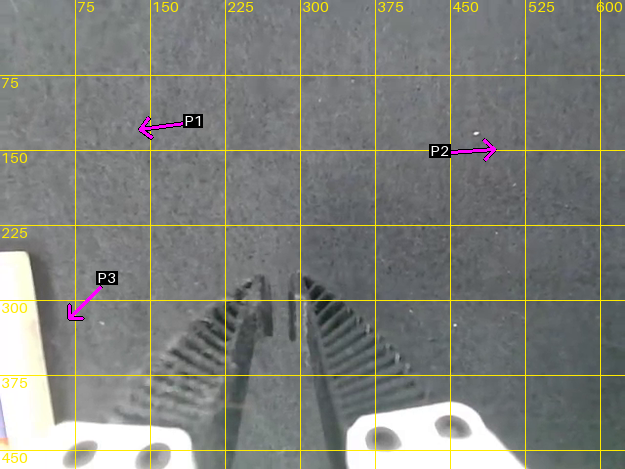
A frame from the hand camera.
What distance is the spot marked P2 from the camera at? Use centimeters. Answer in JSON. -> {"value_cm": 13.9}
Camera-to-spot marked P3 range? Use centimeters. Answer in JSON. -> {"value_cm": 14.6}
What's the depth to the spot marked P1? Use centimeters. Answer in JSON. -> {"value_cm": 13.9}
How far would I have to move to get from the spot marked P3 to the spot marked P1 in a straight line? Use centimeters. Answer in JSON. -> {"value_cm": 6.6}
